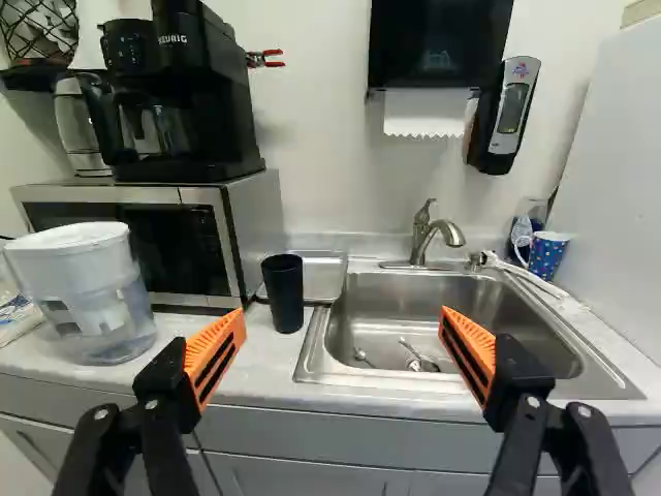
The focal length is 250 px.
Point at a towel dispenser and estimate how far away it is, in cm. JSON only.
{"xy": [439, 47], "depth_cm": 51.5}
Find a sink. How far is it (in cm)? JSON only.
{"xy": [382, 311], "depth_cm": 86.8}
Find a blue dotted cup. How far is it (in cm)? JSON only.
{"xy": [546, 254], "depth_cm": 73.6}
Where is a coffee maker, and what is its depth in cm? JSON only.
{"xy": [190, 99], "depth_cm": 55.9}
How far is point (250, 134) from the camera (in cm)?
66.5
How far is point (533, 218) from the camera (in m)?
0.813
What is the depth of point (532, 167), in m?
0.792
